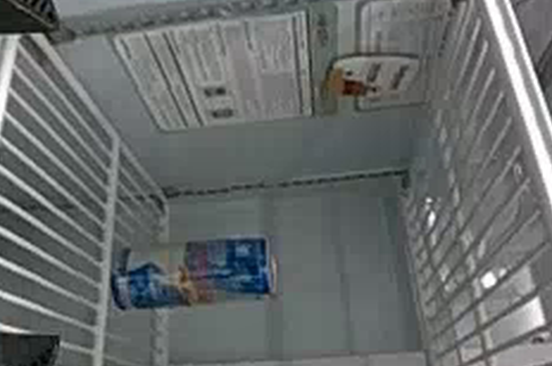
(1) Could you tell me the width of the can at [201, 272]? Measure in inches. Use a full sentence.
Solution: The span of the can at [201, 272] from edge to edge is 2.0 inches.
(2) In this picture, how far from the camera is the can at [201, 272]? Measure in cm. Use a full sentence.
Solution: The range from the camera to the can at [201, 272] is 41.2 centimetres.
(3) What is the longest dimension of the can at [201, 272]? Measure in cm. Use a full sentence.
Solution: From one end to the other, the can at [201, 272] is roughly 13.1 centimetres.
